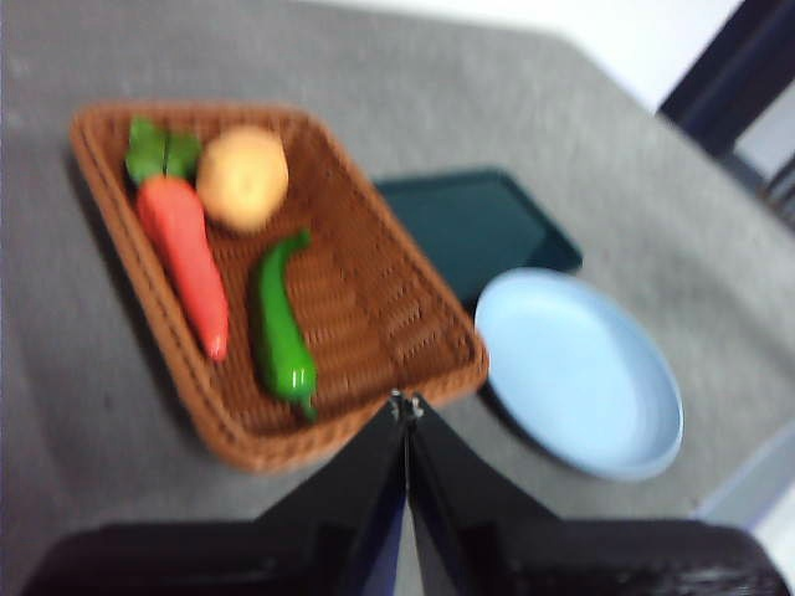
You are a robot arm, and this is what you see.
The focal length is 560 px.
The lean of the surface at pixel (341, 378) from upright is 87°.
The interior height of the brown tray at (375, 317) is 60 mm.
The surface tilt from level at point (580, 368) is 0°.
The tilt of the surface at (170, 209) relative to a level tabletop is 11°.
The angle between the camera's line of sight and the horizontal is 44°.
